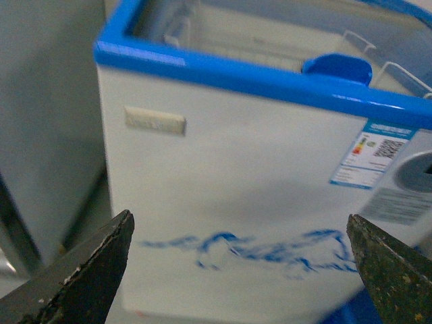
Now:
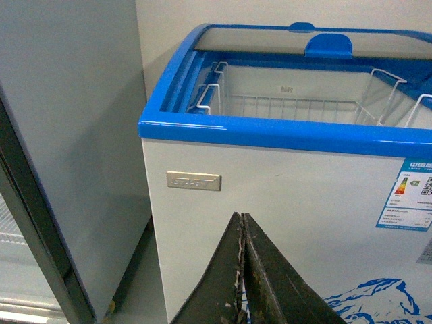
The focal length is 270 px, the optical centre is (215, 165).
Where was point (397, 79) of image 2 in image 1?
[367, 44]
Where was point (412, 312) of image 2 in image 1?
[342, 258]
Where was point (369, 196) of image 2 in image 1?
[329, 153]
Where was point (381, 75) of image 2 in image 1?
[352, 38]
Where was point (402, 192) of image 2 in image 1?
[358, 152]
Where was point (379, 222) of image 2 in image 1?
[332, 178]
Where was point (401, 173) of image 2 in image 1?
[362, 133]
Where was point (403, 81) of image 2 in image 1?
[373, 47]
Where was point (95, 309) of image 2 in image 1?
[41, 252]
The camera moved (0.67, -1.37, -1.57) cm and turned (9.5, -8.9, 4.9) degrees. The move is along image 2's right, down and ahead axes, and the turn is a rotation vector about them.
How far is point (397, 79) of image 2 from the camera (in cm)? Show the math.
Same point in image 1: (367, 44)
Lens distortion: small
Corrected for the turn = (367, 44) rotated by (-9.5, 8.9, -4.9) degrees = (405, 71)
Disparity in x = 405 − 397 = 8 px, too small to triangulate
Estimated depth ≈ 64.0 cm
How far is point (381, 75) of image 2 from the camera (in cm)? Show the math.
Same point in image 1: (352, 38)
Lens distortion: small
Corrected for the turn = (352, 38) rotated by (-9.5, 8.9, -4.9) degrees = (388, 67)
Disparity in y = 67 − 75 = -8 px, too small to triangulate
Estimated depth ≈ 70.7 cm
